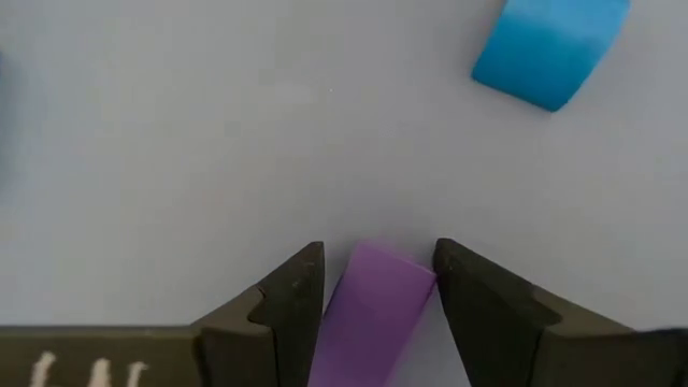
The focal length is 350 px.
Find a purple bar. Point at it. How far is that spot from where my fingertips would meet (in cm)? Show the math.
Where the fingertips would meet: at (379, 255), depth ≈ 10.9 cm
Purple bar: at (383, 290), depth ≈ 9.7 cm
Ahead = object depth − fingertip depth = 9.7 − 10.9 = -1.2 cm
Right of the fingertips ≈ 0.0 cm
Down from the fingertips ≈ 0.8 cm
Straight-line distance = √(ahead² + right² + down²) = √((-1.2)² + 0.0² + 0.8²) = 1.4 cm
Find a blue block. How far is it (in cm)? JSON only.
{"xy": [550, 41], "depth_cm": 9.1}
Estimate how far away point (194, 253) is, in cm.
11.2
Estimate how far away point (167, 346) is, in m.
0.035
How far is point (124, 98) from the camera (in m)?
0.117
